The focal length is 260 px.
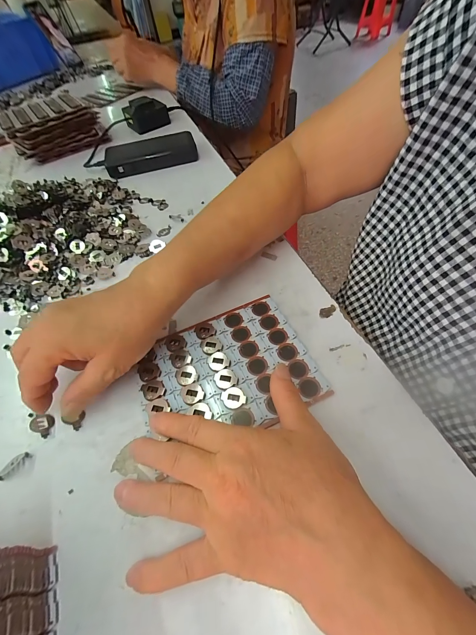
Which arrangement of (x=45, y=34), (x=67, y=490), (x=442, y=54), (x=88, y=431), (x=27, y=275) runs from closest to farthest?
(x=442, y=54) < (x=67, y=490) < (x=88, y=431) < (x=27, y=275) < (x=45, y=34)

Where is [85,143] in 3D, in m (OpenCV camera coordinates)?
(-0.298, -0.337, 0.515)

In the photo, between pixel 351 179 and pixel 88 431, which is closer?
pixel 88 431

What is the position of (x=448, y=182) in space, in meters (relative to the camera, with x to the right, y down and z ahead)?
(0.148, -0.094, 0.181)

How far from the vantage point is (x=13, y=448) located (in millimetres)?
208

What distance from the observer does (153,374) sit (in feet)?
0.747

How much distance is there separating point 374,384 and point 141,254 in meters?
0.296

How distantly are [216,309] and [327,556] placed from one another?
0.662ft

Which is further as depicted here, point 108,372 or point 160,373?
point 160,373

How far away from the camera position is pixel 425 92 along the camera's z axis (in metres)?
0.172

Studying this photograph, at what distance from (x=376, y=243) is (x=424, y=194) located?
0.055 metres

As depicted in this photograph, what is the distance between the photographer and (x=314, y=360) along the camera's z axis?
0.225 meters

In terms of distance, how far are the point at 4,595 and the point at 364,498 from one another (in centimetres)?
19.3

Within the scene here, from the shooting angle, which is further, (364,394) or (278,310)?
(278,310)

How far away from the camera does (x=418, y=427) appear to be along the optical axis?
0.187m

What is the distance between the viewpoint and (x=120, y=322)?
187 millimetres

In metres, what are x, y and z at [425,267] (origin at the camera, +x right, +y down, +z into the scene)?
(0.139, -0.036, 0.189)

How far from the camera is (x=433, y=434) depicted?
0.183m

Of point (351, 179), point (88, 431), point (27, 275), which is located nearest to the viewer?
point (88, 431)

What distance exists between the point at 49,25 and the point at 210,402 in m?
1.167

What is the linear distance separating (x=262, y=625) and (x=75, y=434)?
181mm

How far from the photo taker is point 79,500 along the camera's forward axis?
7.24 inches

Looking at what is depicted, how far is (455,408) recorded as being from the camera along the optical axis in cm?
18.2
